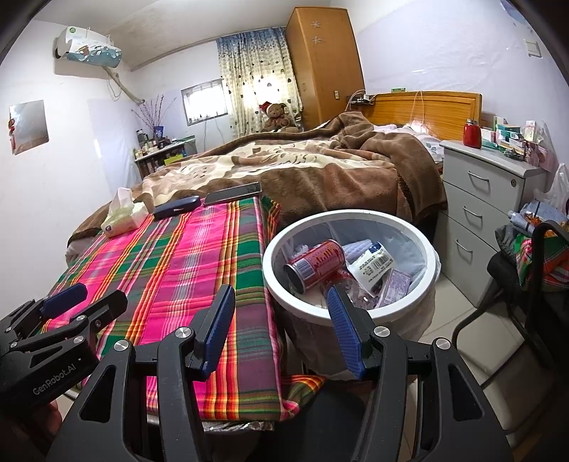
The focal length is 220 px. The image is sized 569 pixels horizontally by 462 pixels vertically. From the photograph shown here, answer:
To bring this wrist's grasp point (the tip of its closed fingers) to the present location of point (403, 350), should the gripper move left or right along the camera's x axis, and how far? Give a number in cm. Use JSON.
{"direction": "right", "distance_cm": 4.4}

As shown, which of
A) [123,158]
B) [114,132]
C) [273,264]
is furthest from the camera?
[123,158]

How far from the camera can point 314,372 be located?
246 millimetres

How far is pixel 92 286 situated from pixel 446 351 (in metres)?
0.515

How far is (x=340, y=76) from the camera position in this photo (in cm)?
165.1

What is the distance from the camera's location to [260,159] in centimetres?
111.3

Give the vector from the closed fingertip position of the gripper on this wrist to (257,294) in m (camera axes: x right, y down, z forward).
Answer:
(-0.026, 0.032, 0.123)

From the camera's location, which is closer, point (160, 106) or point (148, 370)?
point (148, 370)

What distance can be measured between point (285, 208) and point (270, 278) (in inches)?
19.04

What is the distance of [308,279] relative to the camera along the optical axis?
0.948ft

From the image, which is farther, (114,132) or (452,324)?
(114,132)

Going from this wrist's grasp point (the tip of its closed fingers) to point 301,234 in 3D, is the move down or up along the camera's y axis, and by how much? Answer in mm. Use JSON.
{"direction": "up", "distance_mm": 40}

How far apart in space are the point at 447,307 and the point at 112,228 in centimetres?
119.0

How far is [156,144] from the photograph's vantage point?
226.5 centimetres

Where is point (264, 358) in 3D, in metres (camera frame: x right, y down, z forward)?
(-0.013, 0.111, 0.179)

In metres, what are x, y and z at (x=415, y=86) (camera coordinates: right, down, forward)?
(0.950, -1.043, 1.031)

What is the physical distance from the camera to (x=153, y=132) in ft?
7.554

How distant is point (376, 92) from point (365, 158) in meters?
1.252

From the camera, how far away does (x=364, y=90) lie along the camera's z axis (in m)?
1.715

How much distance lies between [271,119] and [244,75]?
70.4 cm

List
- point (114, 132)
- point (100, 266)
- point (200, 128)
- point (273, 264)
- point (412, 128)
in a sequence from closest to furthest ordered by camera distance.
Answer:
point (273, 264) → point (100, 266) → point (412, 128) → point (114, 132) → point (200, 128)

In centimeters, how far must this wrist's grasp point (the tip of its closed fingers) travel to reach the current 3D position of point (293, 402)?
11.8

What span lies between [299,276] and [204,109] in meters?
2.846

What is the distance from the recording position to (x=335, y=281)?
30.8 centimetres

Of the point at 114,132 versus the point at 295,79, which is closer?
the point at 114,132

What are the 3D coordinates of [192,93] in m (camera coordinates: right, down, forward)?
(-1.106, -1.839, 2.220)

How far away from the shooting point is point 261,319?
8.62 inches
